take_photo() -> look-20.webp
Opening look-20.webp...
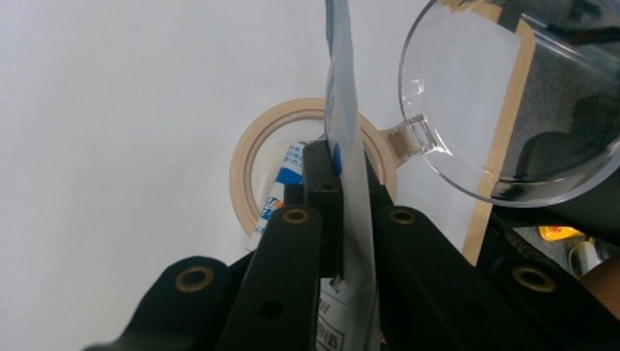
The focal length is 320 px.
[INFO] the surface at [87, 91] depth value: 8.8 inches
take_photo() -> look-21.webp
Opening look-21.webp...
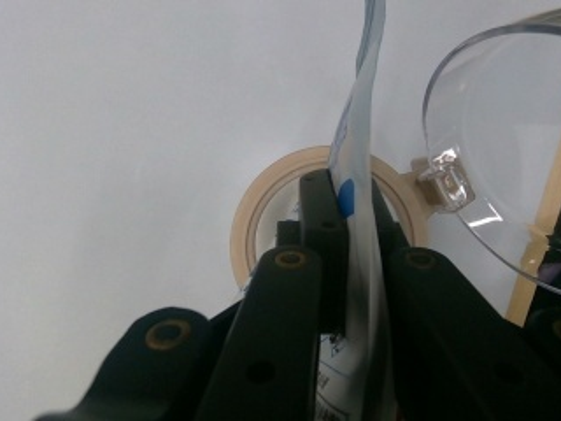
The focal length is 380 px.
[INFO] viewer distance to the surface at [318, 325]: 2.5 inches
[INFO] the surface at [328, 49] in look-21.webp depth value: 9.4 inches
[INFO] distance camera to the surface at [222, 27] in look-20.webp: 9.8 inches
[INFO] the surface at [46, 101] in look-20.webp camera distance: 8.6 inches
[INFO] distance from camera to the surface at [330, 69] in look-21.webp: 9.4 inches
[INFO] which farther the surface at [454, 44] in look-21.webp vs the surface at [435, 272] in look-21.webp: the surface at [454, 44] in look-21.webp
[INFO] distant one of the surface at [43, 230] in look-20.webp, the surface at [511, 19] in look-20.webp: the surface at [511, 19] in look-20.webp
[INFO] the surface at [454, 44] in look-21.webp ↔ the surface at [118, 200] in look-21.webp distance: 9.4 inches
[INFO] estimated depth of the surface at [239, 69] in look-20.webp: 9.7 inches
